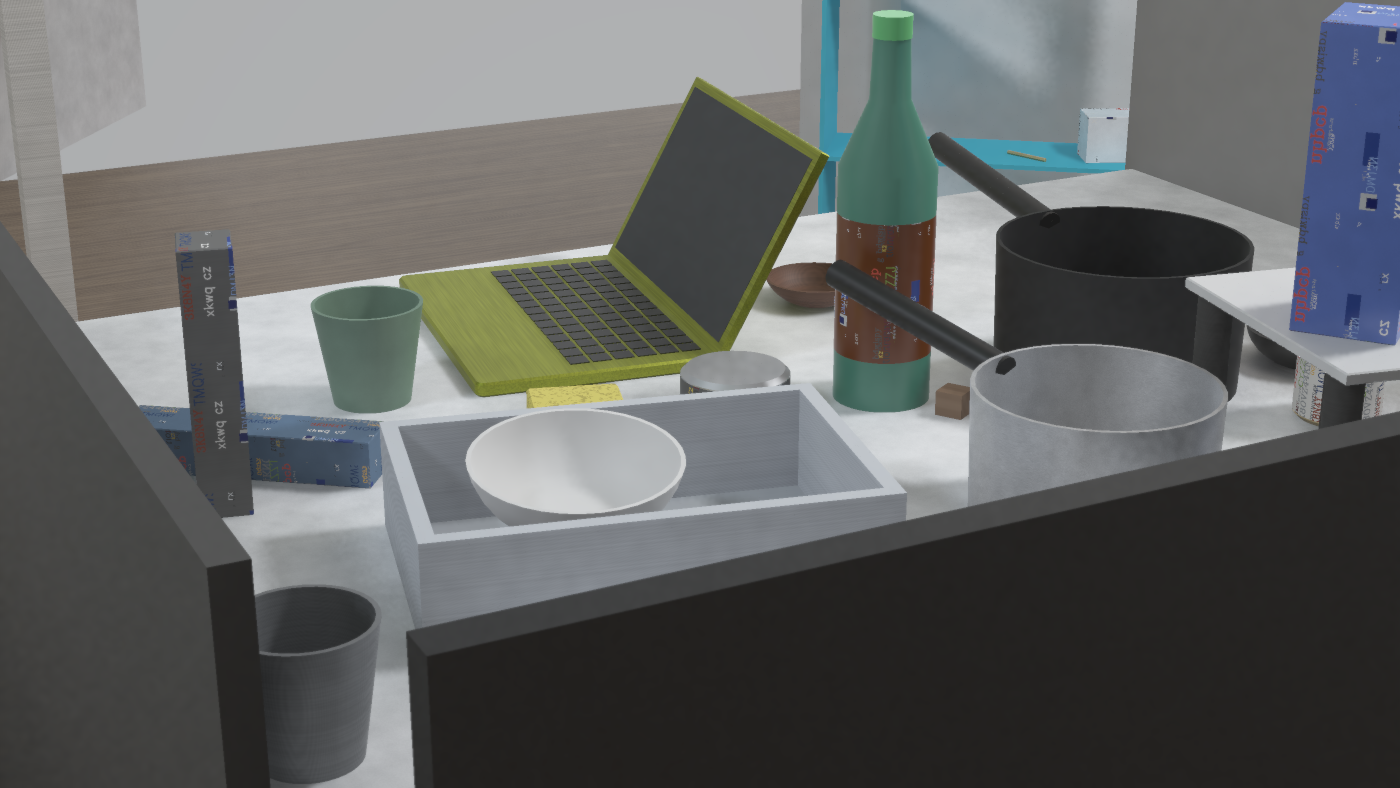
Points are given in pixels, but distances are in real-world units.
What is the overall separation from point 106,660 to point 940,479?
600 millimetres

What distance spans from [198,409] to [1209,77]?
3.964 feet

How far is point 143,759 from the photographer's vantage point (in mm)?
1143

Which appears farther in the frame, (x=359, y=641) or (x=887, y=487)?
(x=887, y=487)

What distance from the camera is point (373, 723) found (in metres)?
1.178

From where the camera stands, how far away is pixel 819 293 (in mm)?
1837

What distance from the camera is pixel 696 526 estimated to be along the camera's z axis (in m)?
1.265

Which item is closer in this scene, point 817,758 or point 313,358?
point 817,758

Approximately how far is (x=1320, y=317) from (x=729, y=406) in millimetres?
395

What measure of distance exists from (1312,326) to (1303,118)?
0.774 m

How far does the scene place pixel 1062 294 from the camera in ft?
5.228

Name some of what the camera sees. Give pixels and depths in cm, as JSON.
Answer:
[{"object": "laptop", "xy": [651, 272], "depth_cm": 188.0}, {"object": "box", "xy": [214, 369], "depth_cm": 140.3}]

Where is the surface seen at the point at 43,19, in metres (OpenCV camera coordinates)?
(-1.192, -0.680, 3.829)

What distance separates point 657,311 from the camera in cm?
181.7

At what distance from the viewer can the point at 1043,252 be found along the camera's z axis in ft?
5.742

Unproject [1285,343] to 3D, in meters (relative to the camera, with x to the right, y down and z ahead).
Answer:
(0.377, -0.032, 1.357)

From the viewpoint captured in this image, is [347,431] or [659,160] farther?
[659,160]

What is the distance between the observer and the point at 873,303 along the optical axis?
5.059 feet
